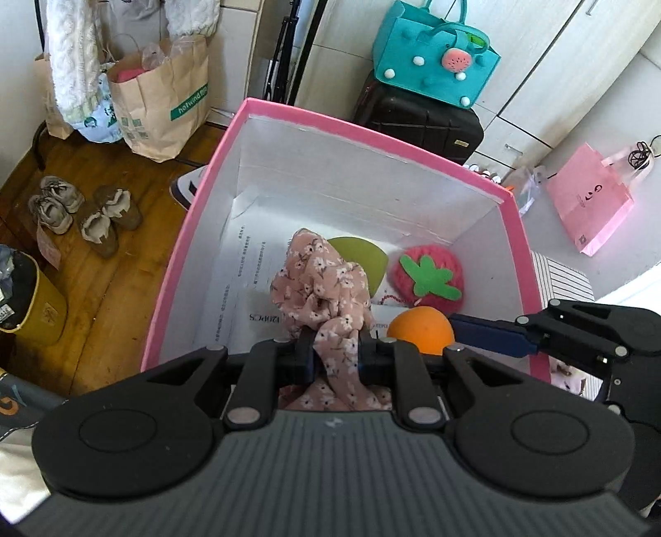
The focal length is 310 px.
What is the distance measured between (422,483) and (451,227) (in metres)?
0.233

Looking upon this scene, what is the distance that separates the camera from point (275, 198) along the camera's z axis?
24.2cm

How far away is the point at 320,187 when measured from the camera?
22.7 cm

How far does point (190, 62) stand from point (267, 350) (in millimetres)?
926

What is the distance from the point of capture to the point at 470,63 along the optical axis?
592mm

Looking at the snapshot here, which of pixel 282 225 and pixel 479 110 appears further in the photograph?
pixel 479 110

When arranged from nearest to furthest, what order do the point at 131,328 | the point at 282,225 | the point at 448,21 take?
1. the point at 282,225
2. the point at 448,21
3. the point at 131,328

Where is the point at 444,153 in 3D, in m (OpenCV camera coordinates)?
(0.325, -0.294, 0.820)

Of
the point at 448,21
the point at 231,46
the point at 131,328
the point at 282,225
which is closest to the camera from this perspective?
the point at 282,225

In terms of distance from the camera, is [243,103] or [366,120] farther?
[366,120]

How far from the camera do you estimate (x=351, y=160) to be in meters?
0.201

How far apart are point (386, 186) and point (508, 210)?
0.320ft

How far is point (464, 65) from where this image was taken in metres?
0.598

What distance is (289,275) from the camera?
5.63 inches

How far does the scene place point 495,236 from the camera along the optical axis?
0.216m

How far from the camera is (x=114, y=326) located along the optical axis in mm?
721

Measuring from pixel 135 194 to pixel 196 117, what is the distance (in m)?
0.363

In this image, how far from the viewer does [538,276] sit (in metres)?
0.348

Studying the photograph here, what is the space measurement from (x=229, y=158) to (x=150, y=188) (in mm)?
1004

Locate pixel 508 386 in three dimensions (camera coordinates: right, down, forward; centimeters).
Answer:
(4.5, 3.4, 6.5)

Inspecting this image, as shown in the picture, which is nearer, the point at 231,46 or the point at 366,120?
the point at 366,120

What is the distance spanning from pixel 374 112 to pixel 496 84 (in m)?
0.483

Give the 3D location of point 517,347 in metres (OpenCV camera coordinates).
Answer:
(0.100, 0.050, 0.139)
